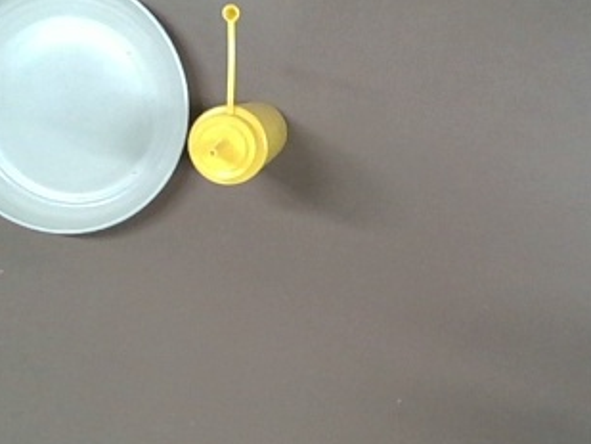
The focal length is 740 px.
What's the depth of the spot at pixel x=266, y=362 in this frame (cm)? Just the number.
61.3
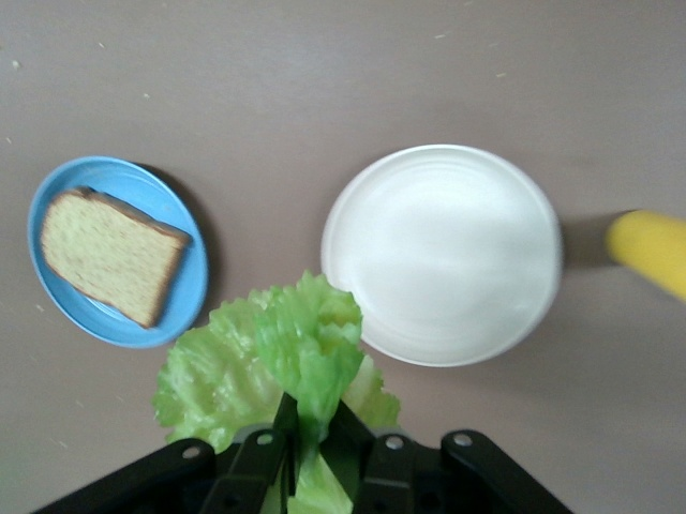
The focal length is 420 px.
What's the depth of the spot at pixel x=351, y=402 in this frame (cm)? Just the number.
15.7
